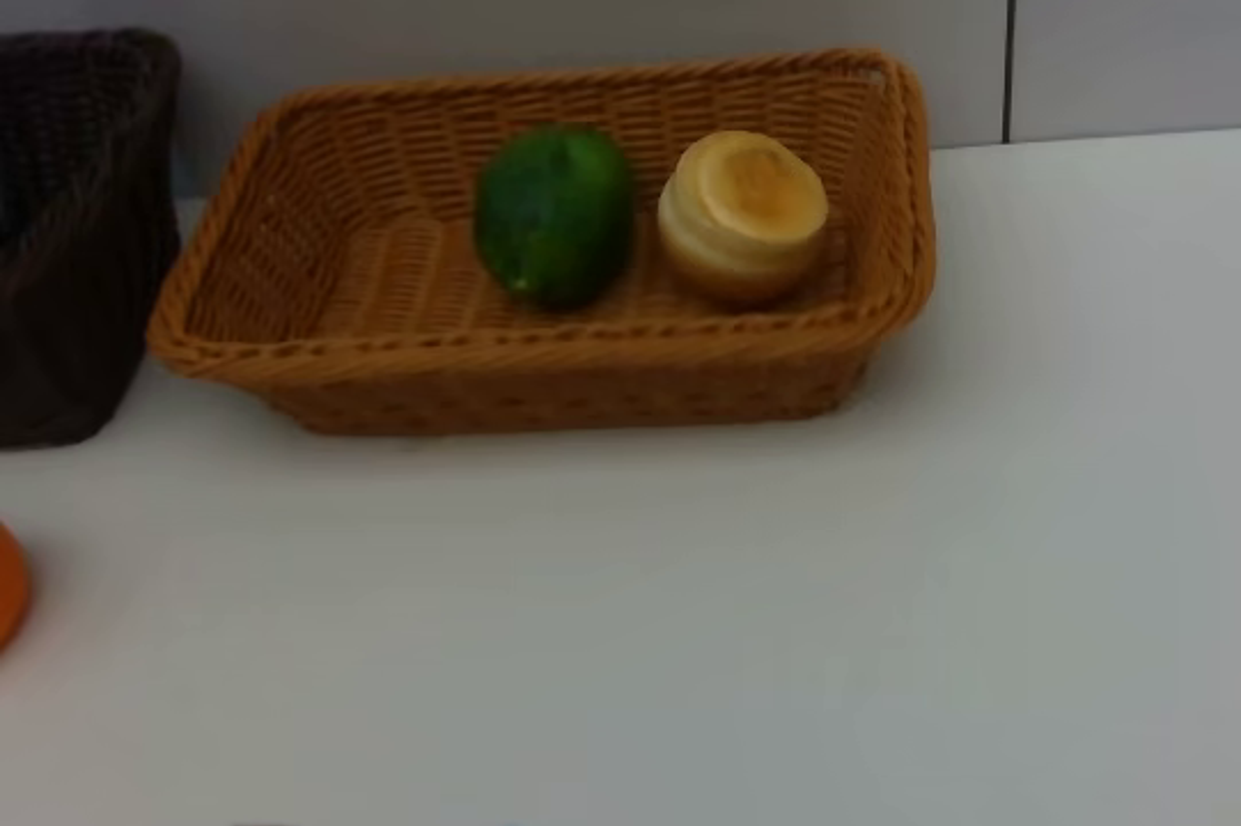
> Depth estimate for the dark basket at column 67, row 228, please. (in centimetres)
52.7 centimetres
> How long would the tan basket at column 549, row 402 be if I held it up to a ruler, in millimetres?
292 millimetres
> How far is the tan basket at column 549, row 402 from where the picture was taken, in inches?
21.0 inches
